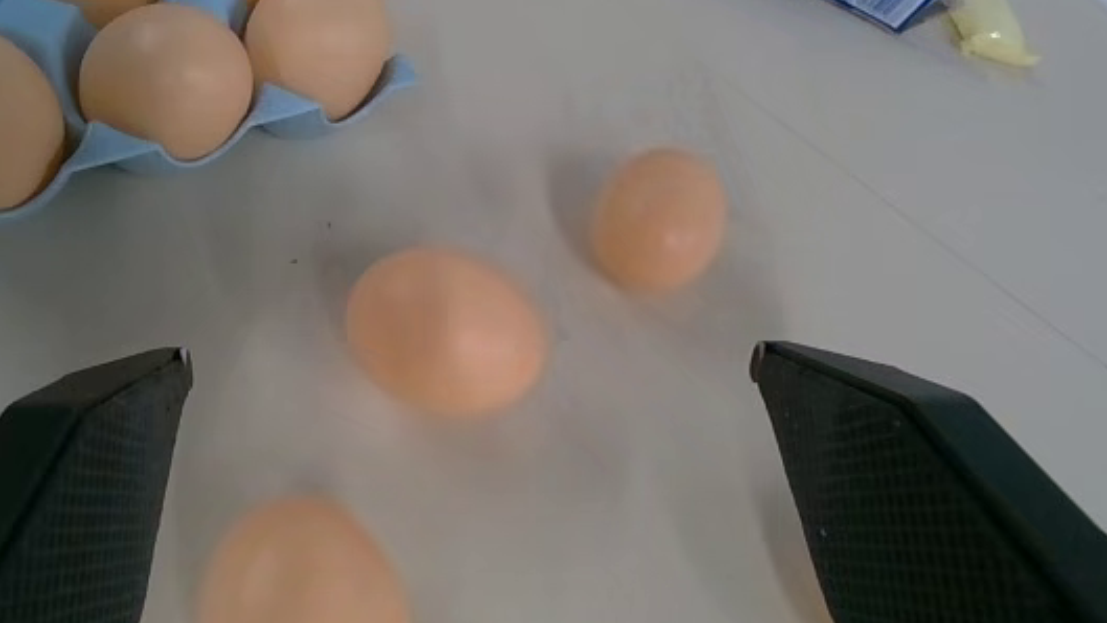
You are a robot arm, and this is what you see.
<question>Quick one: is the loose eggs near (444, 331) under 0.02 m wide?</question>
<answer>no</answer>
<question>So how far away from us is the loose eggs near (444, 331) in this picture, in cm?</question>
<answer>17.1 cm</answer>
